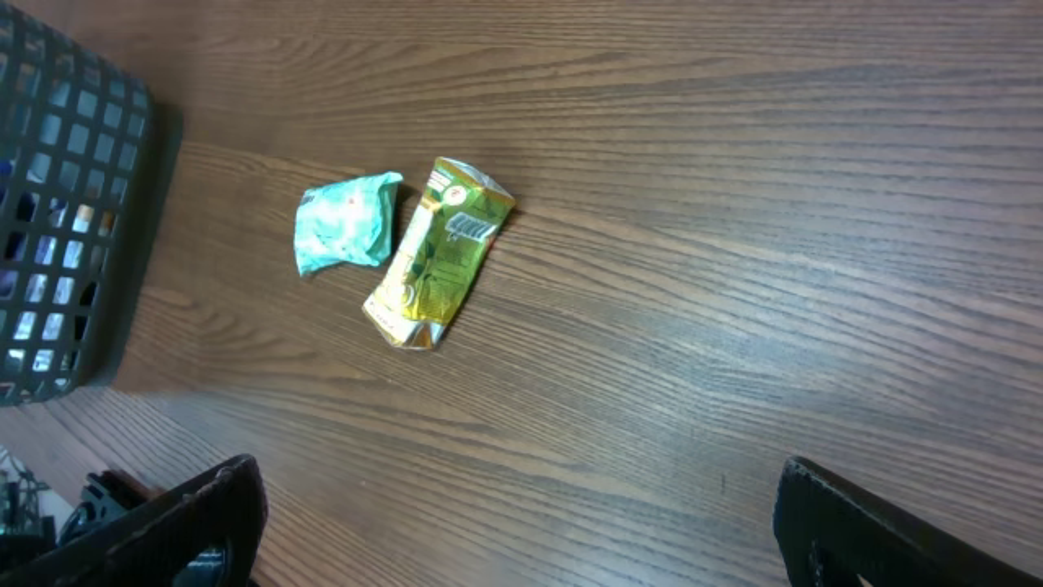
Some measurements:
How long is the yellow-green packet near (465, 206) from one end to the other, in centimetres? Just the number.
Answer:
13.4
dist the basket near (88, 145) to the yellow-green packet near (465, 206), in centimetres? Just the number.
Answer:
43.4
Between the basket near (88, 145) and the yellow-green packet near (465, 206), which is at greater depth?
Answer:
basket
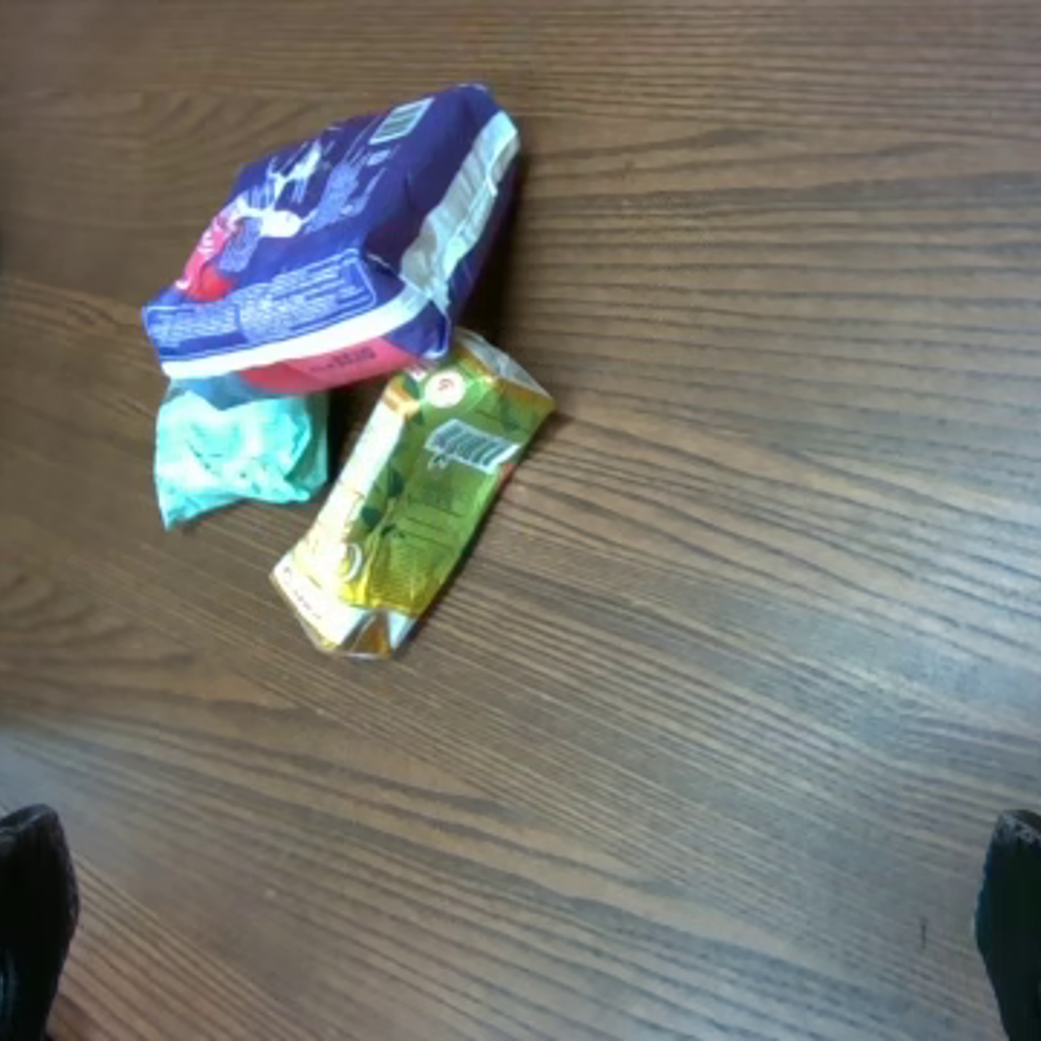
dist the teal packet near (244, 449) to the yellow-green packet near (365, 568), in centimetres? Just the number.
Answer:
10.5
Between the teal packet near (244, 449) and the yellow-green packet near (365, 568), which is at greater depth?
Answer:
teal packet
